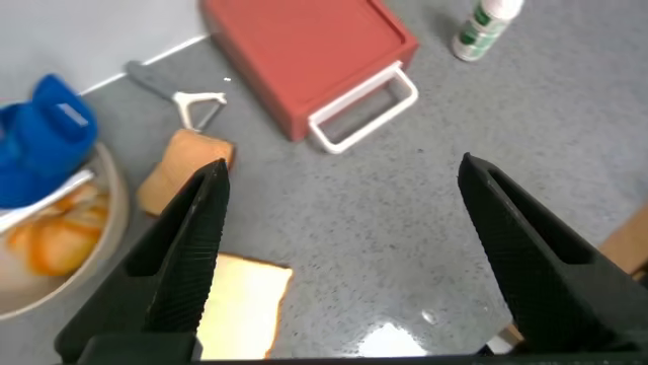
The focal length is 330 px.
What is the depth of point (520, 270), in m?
0.087
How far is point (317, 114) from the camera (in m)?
0.398
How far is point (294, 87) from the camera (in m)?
0.390
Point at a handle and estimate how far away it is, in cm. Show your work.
Position in the image: (392, 72)
Edge pixels: (351, 89), (376, 128)
Size in the image = √((376 − 351)² + (128 − 89)²) = 46 px
Physical size ≈ 5.8 cm
Depth = focal length × physical size ÷ size in the image = 330 × 5.8 ÷ 46 = 41.6 cm
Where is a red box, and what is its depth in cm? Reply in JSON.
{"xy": [311, 49], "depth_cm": 41.0}
